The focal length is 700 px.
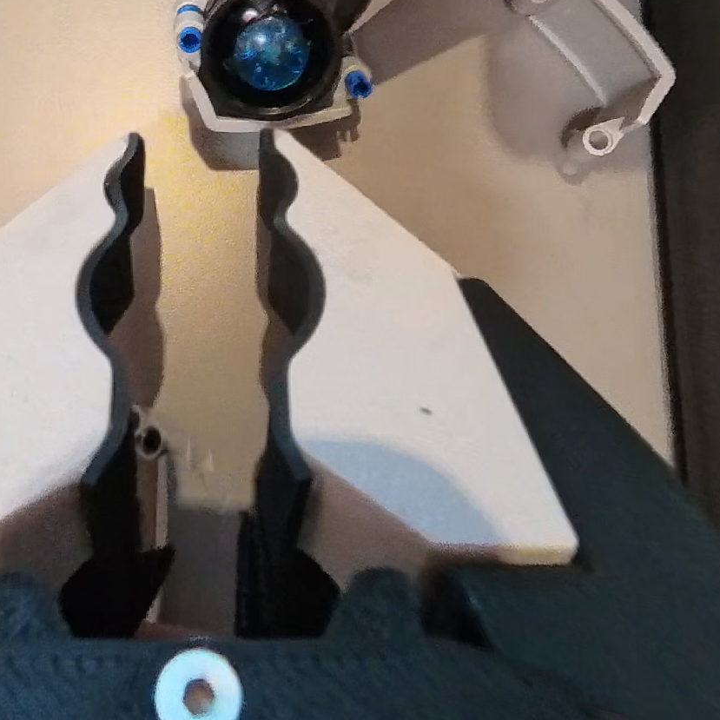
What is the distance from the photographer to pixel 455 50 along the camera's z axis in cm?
18.0

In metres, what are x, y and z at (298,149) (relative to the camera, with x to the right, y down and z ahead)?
(-0.011, -0.037, 0.120)

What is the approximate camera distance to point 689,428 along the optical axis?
18.8 centimetres

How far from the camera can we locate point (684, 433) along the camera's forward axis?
189mm

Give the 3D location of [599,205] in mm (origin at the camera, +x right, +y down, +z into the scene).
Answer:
(59, -41, 190)

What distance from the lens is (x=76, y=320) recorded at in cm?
8.2

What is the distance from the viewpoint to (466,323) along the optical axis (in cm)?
9.3

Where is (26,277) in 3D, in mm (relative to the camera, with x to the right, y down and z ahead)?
(-44, -11, 87)

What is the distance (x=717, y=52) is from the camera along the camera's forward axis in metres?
0.179

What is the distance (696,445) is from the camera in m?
0.188

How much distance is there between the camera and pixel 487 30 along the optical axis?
0.182 meters

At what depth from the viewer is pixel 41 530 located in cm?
6.6
